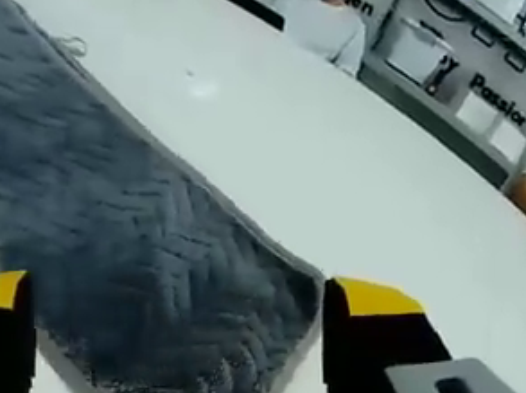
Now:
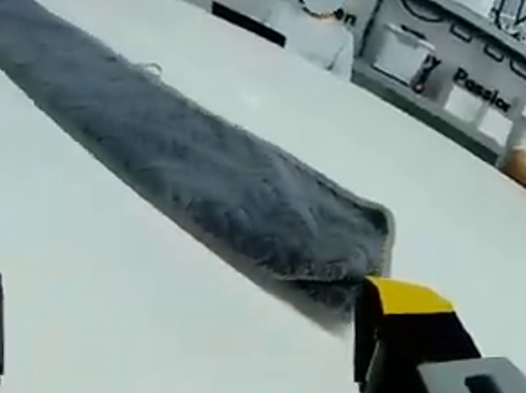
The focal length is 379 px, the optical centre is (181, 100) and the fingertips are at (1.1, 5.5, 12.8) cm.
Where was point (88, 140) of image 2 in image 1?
out of view
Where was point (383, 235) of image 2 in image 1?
[305, 321]
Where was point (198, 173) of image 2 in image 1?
[35, 197]
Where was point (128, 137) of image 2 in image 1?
out of view
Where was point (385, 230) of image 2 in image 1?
[309, 313]
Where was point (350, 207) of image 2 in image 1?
[273, 268]
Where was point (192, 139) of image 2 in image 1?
[63, 143]
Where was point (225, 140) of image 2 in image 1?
[111, 149]
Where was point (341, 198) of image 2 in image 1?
[264, 252]
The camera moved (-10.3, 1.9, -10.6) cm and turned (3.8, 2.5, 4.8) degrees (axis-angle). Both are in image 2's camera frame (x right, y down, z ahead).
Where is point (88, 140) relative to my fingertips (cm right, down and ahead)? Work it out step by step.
Match in image 1: out of view, so can't triangulate
Depth ≈ 31.8 cm
Right of the camera ≈ -8.0 cm
Down from the camera ≈ 3.5 cm
Offset = (right, down, depth) - fingertips = (-8.0, 3.5, 31.8) - (1.1, 5.5, 12.8) = (-9.1, -2.0, 19.0) cm
Would closing now pinch that exact spot? no
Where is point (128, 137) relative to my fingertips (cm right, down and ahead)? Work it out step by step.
Match in image 1: out of view, so can't triangulate
Depth ≈ 31.9 cm
Right of the camera = (x - centre x) · depth / focal length = (128 - 181) · 31.9 / 379 = -4.5 cm
Down from the camera = (y - centre y) · depth / focal length = (137 - 100) · 31.9 / 379 = 3.1 cm
Offset = (right, down, depth) - fingertips = (-4.5, 3.1, 31.9) - (1.1, 5.5, 12.8) = (-5.6, -2.4, 19.1) cm
Would closing now pinch that exact spot? no
